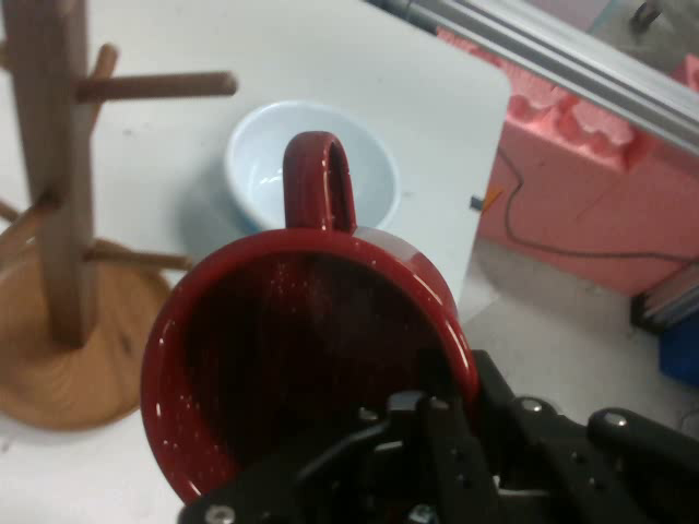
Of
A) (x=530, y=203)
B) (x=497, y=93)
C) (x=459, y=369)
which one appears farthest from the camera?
(x=530, y=203)

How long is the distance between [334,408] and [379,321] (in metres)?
0.034

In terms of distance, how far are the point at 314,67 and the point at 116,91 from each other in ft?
1.458

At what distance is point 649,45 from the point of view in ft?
6.324

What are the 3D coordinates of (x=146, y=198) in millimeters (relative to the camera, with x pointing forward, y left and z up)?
(544, 167, 52)

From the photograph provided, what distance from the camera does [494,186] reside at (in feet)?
4.031

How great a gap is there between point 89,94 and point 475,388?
0.602ft

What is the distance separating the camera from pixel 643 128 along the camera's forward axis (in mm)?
973

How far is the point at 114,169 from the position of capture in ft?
1.796

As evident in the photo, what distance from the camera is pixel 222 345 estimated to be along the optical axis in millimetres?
205

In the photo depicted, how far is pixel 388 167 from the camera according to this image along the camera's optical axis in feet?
1.808

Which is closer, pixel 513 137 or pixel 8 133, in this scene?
pixel 8 133

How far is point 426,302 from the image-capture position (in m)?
0.157

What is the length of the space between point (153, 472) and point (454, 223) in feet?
1.132

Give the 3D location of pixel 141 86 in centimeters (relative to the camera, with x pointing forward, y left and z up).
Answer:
(24.8, 7.8, 6.5)

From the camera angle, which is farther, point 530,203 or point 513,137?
point 530,203

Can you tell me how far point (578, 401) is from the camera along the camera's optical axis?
125.7 cm

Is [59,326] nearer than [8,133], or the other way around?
[59,326]

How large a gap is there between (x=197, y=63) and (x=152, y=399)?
1.685 feet

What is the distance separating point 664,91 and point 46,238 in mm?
875

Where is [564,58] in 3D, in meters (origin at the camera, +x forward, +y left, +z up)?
(0.931, -0.299, 0.284)

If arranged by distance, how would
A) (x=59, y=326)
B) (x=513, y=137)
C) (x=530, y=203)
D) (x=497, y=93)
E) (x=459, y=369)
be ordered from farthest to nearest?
1. (x=530, y=203)
2. (x=513, y=137)
3. (x=497, y=93)
4. (x=59, y=326)
5. (x=459, y=369)

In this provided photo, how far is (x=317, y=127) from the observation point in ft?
1.860
